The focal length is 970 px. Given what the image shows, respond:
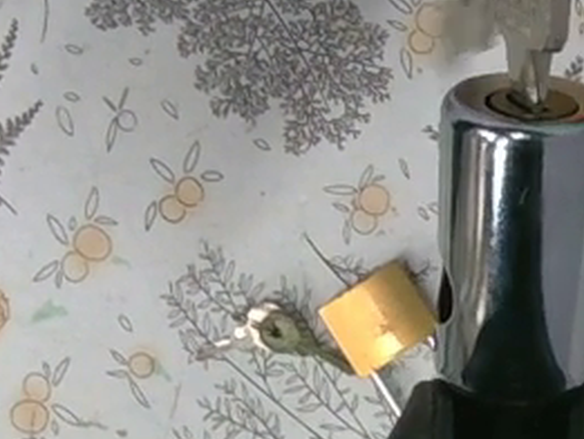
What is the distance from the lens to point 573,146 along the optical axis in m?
0.125

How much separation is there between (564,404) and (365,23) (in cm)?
21.0

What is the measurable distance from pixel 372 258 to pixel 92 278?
0.093m

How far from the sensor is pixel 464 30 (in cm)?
30.8

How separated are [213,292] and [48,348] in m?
0.059

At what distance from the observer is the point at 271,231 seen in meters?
0.323

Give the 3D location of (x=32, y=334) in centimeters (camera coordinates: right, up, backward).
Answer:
(-8.3, -3.9, -34.4)

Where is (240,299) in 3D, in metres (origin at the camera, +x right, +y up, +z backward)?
(-0.015, -0.026, -0.325)

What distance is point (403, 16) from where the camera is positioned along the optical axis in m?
0.314

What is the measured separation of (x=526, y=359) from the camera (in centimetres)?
12.8

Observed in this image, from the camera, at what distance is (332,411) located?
31.4cm

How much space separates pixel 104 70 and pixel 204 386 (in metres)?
0.108

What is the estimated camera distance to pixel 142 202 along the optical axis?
1.102 ft

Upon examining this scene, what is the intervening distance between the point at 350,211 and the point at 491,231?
188 mm

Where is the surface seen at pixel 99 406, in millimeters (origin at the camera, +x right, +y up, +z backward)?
(-61, -62, -336)

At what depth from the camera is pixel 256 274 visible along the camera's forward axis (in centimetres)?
32.3

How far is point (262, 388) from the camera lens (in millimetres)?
320

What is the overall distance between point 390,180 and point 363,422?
0.255 feet
